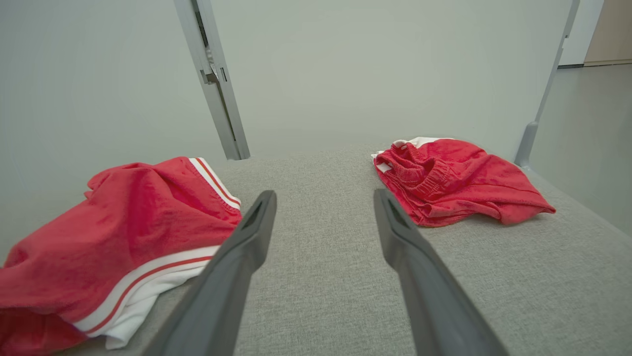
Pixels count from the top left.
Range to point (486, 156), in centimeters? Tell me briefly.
In this image, the depth of point (486, 156) is roughly 27.3 centimeters.

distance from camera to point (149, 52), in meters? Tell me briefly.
The z-distance from the camera to point (149, 52) is 0.606 meters.

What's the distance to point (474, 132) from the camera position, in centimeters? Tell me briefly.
From the viewpoint of this photo, point (474, 132) is 80.3 centimeters away.

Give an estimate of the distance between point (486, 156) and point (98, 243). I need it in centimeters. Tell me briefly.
In the real scene, point (486, 156) and point (98, 243) are separated by 37.2 centimeters, point to point.

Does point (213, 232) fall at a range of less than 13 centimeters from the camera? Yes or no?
No

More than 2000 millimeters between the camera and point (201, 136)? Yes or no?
No

